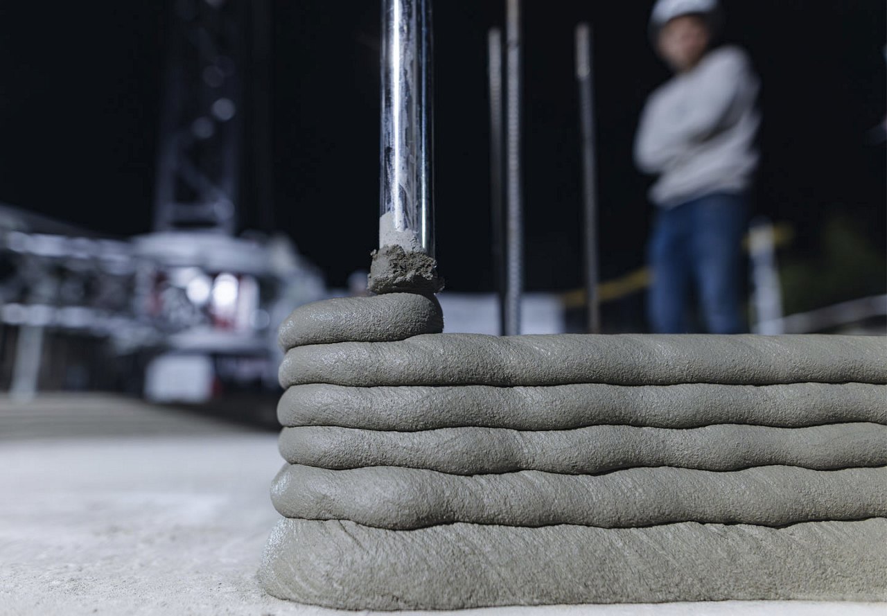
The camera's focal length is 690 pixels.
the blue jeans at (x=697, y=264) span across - 32 centimetres
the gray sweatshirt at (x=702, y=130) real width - 44 centimetres
